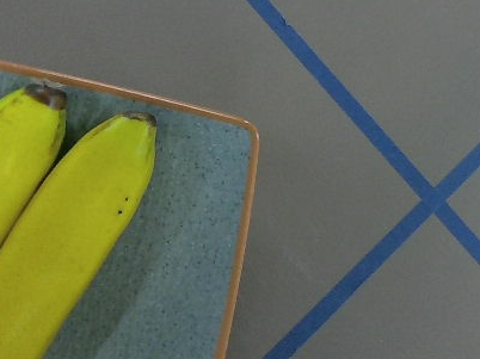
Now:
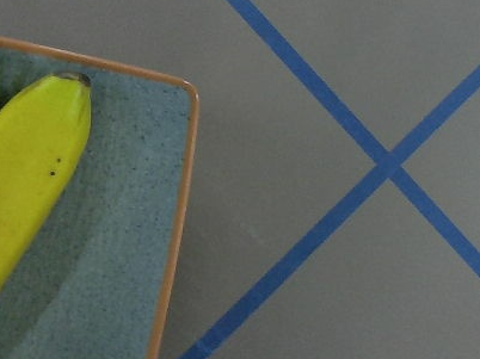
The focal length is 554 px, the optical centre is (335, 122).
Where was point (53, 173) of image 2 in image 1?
[120, 212]
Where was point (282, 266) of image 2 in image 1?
[329, 301]
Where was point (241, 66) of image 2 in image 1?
[291, 101]
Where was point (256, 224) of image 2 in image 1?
[303, 258]
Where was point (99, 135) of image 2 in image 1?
[161, 172]
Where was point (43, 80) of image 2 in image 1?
[113, 120]
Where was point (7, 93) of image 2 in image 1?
[74, 130]
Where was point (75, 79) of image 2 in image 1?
[143, 119]
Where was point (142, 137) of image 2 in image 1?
[203, 175]
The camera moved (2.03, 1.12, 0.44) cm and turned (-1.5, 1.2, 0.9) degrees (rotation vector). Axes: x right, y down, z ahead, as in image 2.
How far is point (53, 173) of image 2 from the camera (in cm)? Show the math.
Same point in image 1: (120, 212)
Lens distortion: small
Corrected for the turn = (120, 212) rotated by (1.5, -1.2, -0.9) degrees = (109, 201)
Shift in x = 109 - 53 = 56 px
Pixels from centre = 109 - 335 = -226 px
Depth = (focal length * move right - pixels from centre * move ahead) / shift = (554 * 2.03 - (-226) * 0.44) / 56 = (1124.62 - (-99.44)) / 56 = 1224.06 / 56 = 21.9 cm
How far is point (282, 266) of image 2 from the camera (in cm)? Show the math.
Same point in image 1: (329, 301)
Lens distortion: small
Corrected for the turn = (329, 301) rotated by (1.5, -1.2, -0.9) degrees = (320, 285)
Shift in x = 320 - 282 = 38 px
Pixels from centre = 320 - 335 = -15 px
Depth = (focal length * move right - pixels from centre * move ahead) / shift = (554 * 2.03 - (-15) * 0.44) / 38 = (1124.62 - (-6.6)) / 38 = 1131.22 / 38 = 29.8 cm
